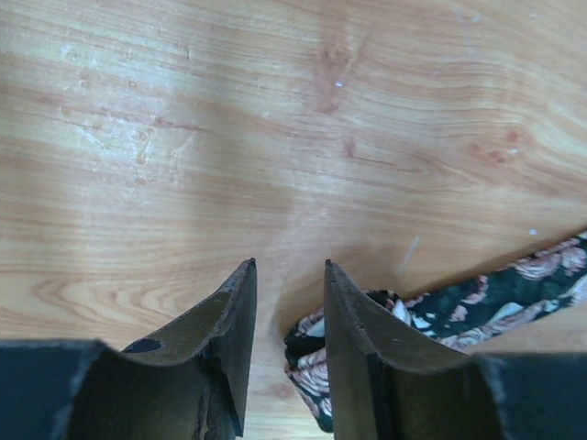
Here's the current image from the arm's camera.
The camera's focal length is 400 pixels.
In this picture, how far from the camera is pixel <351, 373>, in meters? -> About 0.074 m.
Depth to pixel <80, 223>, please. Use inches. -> About 6.3 in.
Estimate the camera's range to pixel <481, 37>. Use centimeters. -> About 15.8 cm.
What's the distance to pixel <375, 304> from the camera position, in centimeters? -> About 10.2 cm.
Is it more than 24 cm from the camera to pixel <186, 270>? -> Nope.
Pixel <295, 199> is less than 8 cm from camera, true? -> Nope.
